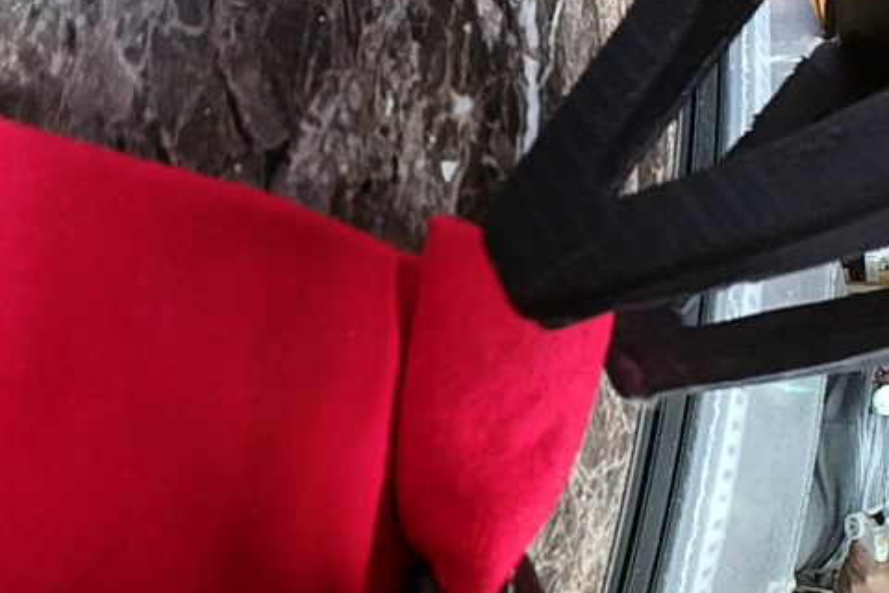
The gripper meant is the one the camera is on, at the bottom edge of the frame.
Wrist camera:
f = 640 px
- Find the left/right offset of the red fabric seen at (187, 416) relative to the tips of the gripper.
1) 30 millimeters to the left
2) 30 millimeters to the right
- 1
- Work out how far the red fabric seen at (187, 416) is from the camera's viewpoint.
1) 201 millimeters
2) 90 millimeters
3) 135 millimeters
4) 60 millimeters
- 4
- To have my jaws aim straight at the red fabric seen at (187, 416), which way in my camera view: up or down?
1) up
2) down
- 1
